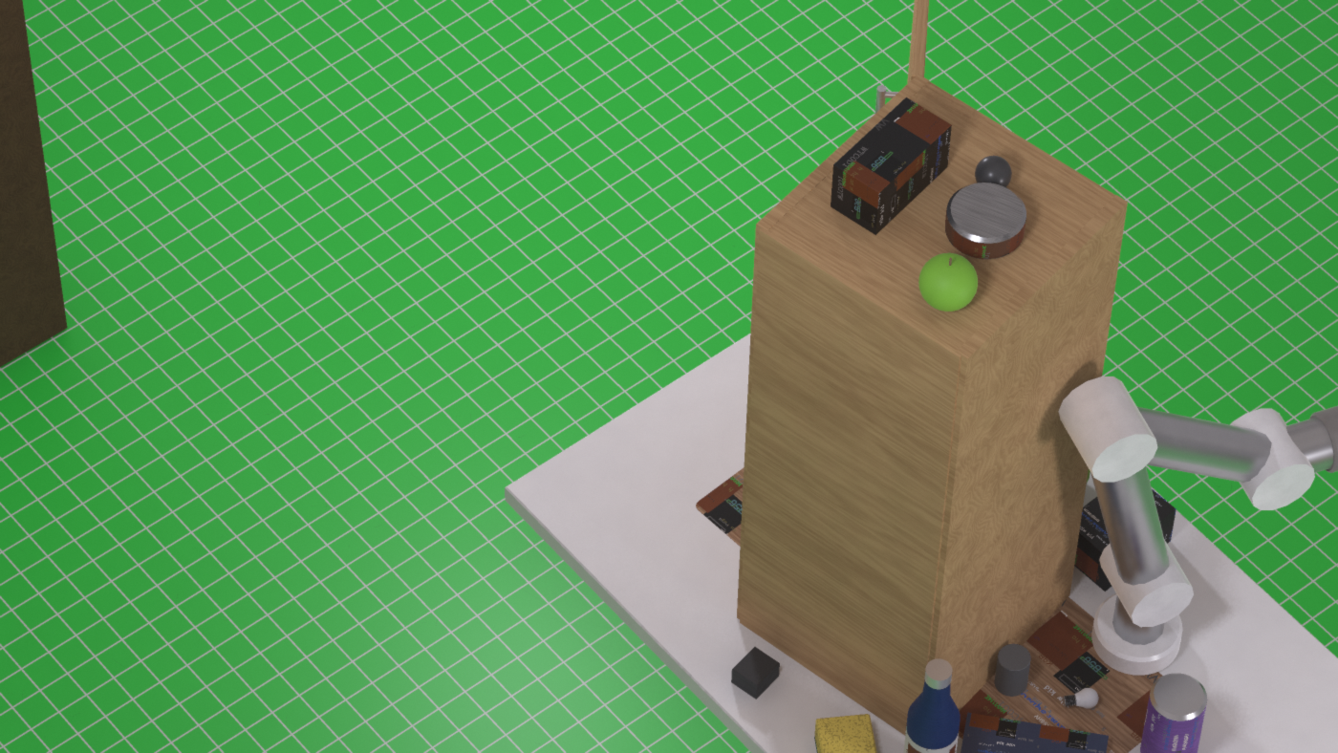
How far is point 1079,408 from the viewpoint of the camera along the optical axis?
5060 mm

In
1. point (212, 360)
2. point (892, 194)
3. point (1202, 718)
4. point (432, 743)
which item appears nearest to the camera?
point (892, 194)

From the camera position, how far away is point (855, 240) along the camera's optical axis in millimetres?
4882

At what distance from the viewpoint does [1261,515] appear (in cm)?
641.1

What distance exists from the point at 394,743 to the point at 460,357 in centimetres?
66.7

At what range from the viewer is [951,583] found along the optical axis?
5.121 m

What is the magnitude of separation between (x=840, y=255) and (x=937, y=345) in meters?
0.154

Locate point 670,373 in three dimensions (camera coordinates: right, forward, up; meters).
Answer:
(0.002, 6.551, 0.005)

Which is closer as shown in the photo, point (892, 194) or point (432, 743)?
point (892, 194)

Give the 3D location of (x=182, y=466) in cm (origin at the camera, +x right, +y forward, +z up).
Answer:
(-68.4, 643.2, -12.7)

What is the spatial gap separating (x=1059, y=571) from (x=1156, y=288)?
1328 mm

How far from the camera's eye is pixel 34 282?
254.22 inches

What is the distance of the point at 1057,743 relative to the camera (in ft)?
17.507

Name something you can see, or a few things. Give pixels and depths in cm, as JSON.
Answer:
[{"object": "block", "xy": [755, 673], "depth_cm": 537.9}, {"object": "bottle", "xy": [934, 714], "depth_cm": 517.7}]

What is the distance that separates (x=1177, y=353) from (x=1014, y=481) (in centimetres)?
152.8

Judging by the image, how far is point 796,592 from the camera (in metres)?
5.323

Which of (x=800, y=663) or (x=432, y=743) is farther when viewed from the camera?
(x=432, y=743)

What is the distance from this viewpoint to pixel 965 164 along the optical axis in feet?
16.244
